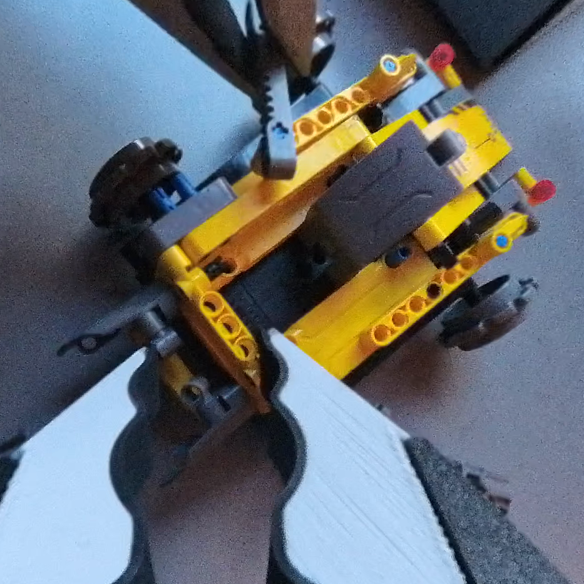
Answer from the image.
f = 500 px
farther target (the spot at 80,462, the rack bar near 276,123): rack bar near 276,123
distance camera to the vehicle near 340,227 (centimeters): 15.8
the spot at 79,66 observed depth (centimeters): 21.5
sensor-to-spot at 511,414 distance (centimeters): 24.0
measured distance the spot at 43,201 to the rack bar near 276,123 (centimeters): 9.7
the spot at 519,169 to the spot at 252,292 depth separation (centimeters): 4.4
